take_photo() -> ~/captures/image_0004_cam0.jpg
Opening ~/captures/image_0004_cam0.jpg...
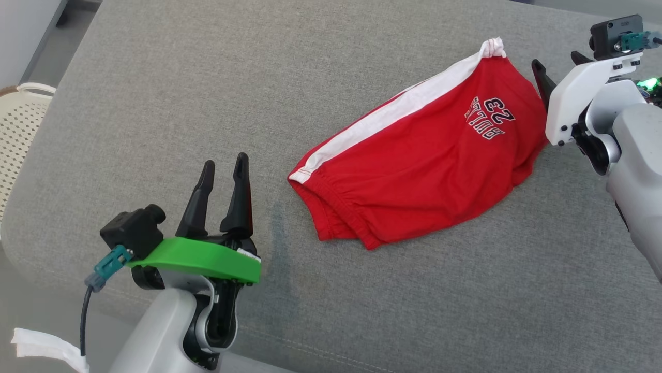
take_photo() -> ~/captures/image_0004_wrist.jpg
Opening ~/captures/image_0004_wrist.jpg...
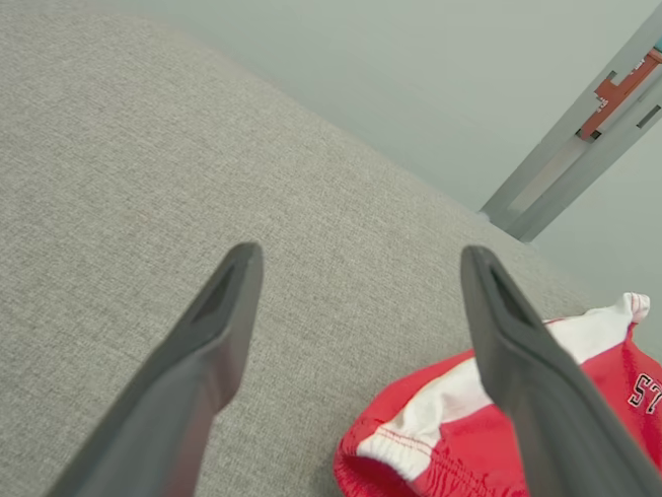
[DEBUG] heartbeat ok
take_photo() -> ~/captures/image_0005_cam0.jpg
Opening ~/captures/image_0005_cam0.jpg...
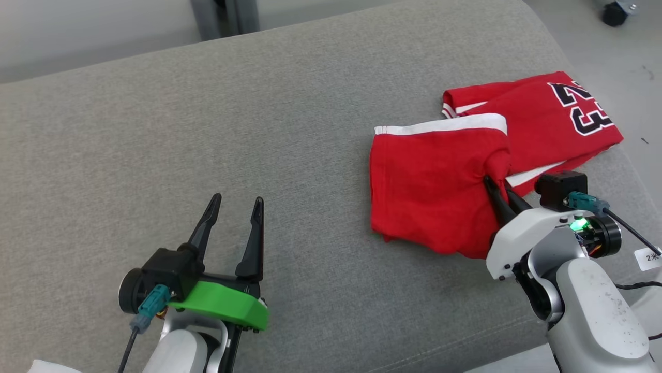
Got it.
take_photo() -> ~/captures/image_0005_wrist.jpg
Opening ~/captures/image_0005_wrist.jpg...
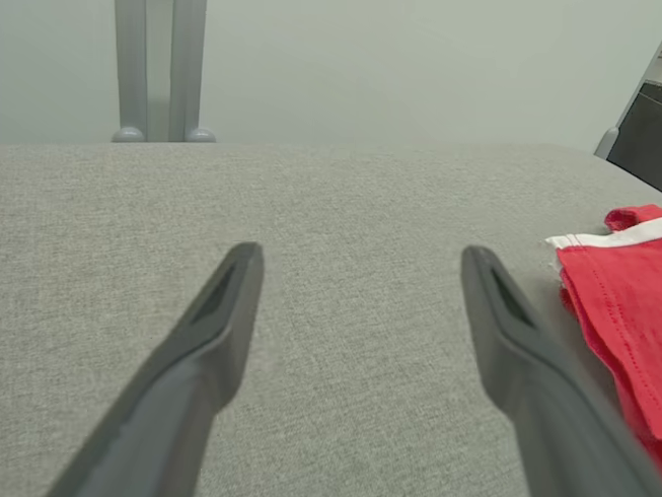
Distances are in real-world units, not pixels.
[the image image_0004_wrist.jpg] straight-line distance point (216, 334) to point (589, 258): 798 millimetres
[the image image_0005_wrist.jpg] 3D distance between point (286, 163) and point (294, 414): 223 millimetres
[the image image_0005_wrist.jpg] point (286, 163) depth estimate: 376 millimetres
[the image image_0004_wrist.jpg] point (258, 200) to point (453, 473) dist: 180 millimetres
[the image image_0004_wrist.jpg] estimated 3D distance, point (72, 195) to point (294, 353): 129 millimetres
